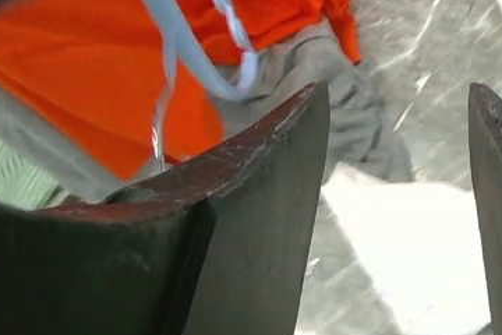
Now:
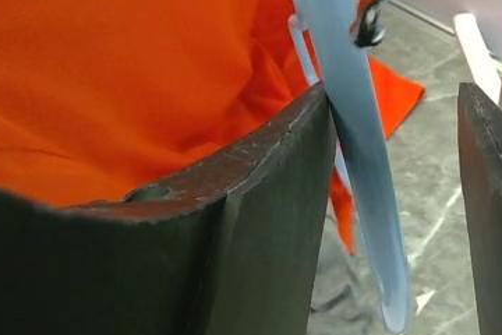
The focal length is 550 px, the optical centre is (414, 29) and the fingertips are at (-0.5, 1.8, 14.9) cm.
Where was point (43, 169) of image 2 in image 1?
[74, 56]
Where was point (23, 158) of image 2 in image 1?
[54, 52]
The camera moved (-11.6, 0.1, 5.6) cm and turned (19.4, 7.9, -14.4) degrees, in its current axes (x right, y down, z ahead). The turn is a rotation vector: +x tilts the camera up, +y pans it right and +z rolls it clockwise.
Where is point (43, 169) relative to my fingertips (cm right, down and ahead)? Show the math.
Match in image 1: (74, 56)
Lens distortion: small
With the camera's turn undone = (74, 56) rotated by (-19.4, -7.9, 14.4) degrees = (-84, 151)
Disparity in x = -84 - 43 = -127 px
Pixels from centre = -84 - 414 = -498 px
Depth = (focal length * move right - pixels from centre * move ahead) / disparity = (550 * (-11.6) - (-498) * 5.6) / (-127) = (-6380 - (-2788.8)) / (-127) = -3591.2 / (-127) = 28.3 cm
Right of the camera ≈ -19.4 cm
Down from the camera ≈ 7.3 cm
From the fingertips = (right, down, depth) - fingertips = (-19.4, 7.3, 28.3) - (-0.5, 1.8, 14.9) = (-18.9, 5.5, 13.4) cm
Between the fingers? no
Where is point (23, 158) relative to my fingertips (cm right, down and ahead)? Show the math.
Match in image 1: (54, 52)
Lens distortion: small
With the camera's turn undone = (54, 52) rotated by (-19.4, -7.9, 14.4) degrees = (-106, 141)
Disparity in x = -106 - 23 = -129 px
Pixels from centre = -106 - 414 = -520 px
Depth = (focal length * move right - pixels from centre * move ahead) / disparity = (550 * (-11.6) - (-520) * 5.6) / (-129) = (-6380 - (-2912)) / (-129) = -3468 / (-129) = 26.9 cm
Right of the camera ≈ -19.5 cm
Down from the camera ≈ 6.4 cm
From the fingertips = (right, down, depth) - fingertips = (-19.5, 6.4, 26.9) - (-0.5, 1.8, 14.9) = (-19.0, 4.6, 12.0) cm
Between the fingers? no
